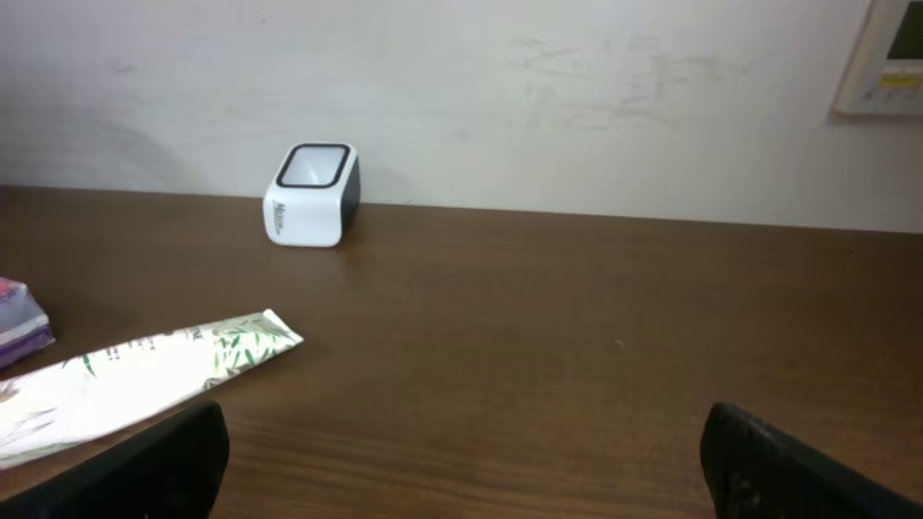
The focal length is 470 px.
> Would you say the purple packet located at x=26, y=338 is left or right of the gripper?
Left for the purple packet located at x=26, y=338.
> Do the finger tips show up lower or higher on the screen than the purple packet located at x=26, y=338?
In the picture, the finger tips appear lower than the purple packet located at x=26, y=338.
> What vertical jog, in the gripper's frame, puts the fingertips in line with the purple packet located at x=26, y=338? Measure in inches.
Move 5.4 inches down.
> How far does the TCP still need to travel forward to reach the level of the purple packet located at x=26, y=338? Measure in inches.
Around 9.1 inches forward.
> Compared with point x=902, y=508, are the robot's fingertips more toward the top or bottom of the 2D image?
The robot's fingertips are closer to the top edge than point x=902, y=508.
